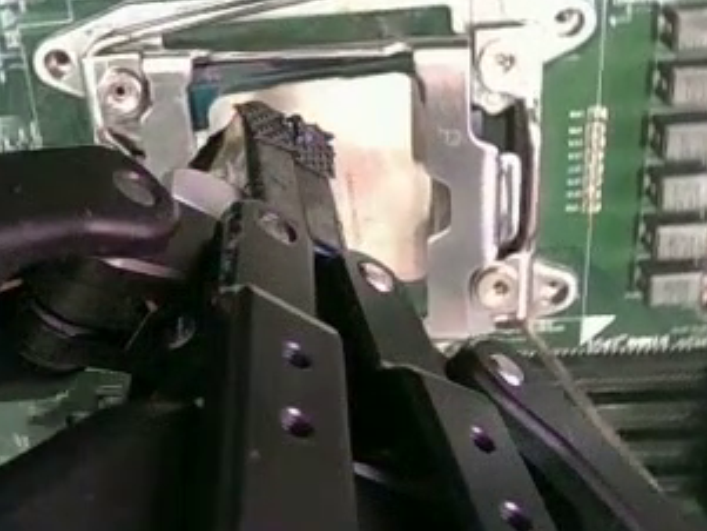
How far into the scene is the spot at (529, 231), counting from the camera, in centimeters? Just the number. 18.6
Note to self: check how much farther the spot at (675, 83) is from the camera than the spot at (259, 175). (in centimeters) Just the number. 3.3
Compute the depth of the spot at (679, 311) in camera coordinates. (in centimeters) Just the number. 20.4
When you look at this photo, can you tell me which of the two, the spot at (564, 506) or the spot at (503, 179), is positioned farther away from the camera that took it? spot at (503, 179)
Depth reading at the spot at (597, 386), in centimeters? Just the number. 21.0
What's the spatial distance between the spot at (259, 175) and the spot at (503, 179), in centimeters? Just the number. 5.3
